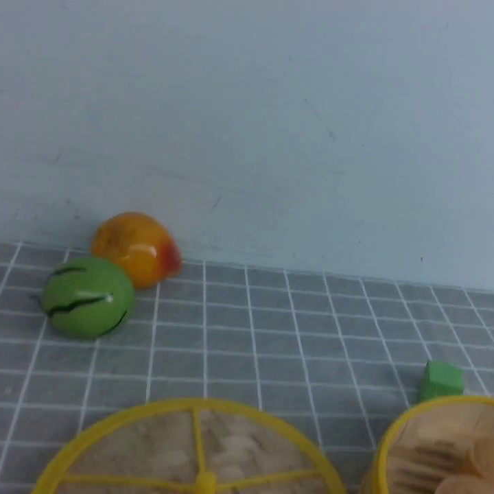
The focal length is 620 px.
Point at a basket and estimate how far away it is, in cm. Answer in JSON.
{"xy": [204, 447], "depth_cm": 44.7}
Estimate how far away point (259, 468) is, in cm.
44.4
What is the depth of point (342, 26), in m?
0.60
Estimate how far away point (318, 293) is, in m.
0.72
